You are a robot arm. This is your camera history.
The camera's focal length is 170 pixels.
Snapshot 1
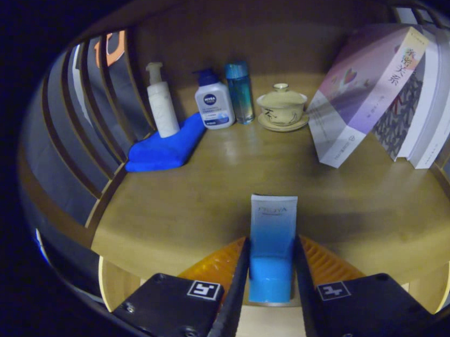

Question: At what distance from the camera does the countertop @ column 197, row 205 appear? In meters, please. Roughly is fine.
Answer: 0.21

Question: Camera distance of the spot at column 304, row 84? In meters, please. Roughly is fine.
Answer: 0.27

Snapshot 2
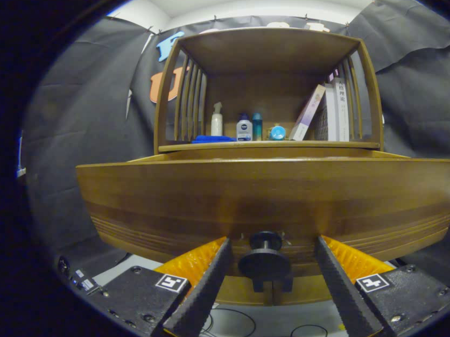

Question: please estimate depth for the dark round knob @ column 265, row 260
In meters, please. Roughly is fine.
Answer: 0.10

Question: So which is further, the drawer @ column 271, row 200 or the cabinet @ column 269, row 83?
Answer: cabinet

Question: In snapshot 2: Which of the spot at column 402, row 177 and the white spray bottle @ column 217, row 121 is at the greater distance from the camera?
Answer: white spray bottle @ column 217, row 121

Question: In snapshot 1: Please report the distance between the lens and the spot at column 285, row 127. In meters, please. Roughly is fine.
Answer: 0.26

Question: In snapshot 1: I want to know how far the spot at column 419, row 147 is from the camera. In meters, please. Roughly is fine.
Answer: 0.12

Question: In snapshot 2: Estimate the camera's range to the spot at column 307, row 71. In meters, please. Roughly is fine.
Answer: 0.58

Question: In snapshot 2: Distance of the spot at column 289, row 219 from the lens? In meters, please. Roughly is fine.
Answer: 0.13

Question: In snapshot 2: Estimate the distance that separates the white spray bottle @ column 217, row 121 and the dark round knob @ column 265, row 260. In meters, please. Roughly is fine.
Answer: 0.65

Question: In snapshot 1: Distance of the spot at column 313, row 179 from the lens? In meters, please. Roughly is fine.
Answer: 0.19

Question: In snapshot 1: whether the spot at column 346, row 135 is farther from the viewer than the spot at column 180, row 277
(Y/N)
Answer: Y.

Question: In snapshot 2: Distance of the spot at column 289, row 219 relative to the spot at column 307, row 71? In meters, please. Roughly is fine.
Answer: 0.75

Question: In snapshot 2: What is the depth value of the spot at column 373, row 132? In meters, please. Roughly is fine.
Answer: 0.30

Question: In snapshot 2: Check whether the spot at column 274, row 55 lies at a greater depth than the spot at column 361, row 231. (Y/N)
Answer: Y.

